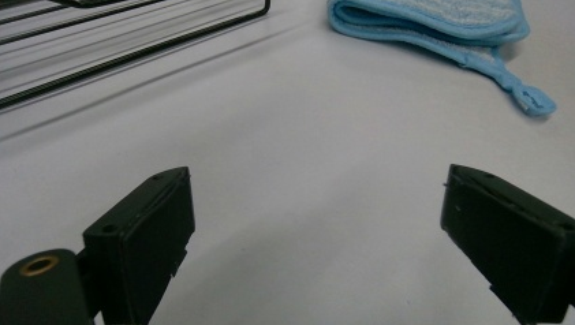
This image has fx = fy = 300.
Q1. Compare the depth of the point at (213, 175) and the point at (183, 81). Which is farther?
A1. The point at (183, 81).

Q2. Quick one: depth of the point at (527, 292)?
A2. 6.5 cm.

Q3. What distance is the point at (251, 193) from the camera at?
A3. 14.7 cm.

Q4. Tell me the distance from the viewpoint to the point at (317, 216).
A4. 14.2 cm.

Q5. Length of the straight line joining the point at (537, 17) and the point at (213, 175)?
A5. 30.6 cm.

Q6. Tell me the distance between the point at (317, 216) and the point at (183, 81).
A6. 12.1 cm.

